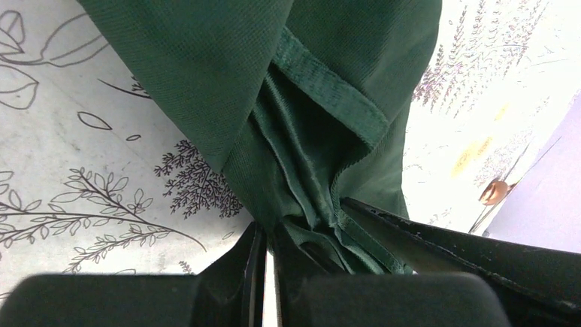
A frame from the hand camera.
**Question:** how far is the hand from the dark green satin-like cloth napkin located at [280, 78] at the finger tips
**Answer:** Roughly 0.066 m.

